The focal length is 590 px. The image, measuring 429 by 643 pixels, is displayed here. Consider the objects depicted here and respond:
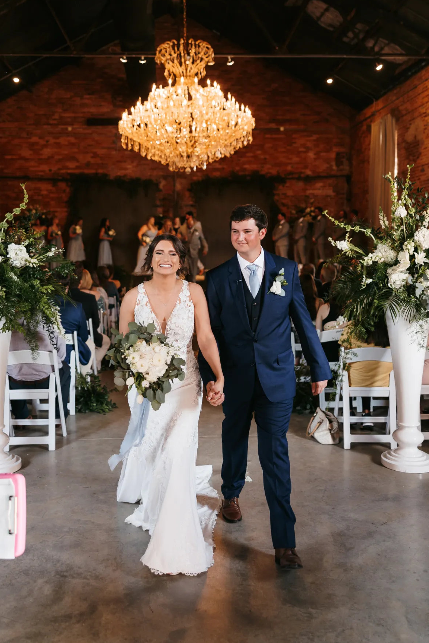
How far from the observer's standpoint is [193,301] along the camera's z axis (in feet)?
9.56

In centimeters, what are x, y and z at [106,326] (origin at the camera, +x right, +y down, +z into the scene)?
(-154, 7, 845)

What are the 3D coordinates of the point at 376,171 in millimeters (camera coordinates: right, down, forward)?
(3469, -3200, 12592)

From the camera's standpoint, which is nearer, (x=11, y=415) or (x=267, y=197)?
(x=11, y=415)

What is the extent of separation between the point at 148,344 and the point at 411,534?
1.78 m

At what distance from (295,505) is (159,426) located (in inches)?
42.7

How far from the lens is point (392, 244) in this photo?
161 inches

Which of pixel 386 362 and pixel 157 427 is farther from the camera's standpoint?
pixel 386 362

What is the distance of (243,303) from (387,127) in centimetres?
1051

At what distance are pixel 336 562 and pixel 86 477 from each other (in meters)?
1.89

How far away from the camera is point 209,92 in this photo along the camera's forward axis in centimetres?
906

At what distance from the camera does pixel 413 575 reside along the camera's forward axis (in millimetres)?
2703

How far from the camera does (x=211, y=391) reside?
2755mm

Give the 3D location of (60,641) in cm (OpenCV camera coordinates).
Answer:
(-58, 120, 222)

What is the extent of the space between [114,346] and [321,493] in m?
1.84

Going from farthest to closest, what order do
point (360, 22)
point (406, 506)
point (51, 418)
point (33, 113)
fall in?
point (33, 113) > point (360, 22) > point (51, 418) > point (406, 506)

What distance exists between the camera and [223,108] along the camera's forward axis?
9643 millimetres

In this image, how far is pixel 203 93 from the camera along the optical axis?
29.6 ft

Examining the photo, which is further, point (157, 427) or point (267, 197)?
point (267, 197)

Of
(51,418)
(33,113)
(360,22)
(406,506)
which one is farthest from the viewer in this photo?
(33,113)

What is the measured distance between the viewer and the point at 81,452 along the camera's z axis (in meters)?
4.58

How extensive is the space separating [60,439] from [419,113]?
9140 mm

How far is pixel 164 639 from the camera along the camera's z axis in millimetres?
2229
